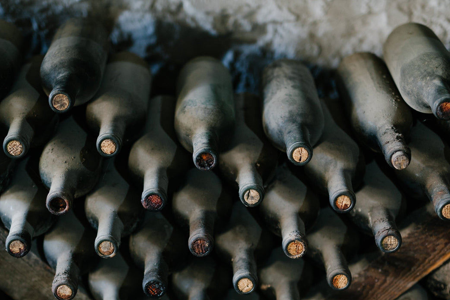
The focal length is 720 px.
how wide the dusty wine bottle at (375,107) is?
3 in
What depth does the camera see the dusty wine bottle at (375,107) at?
38 in
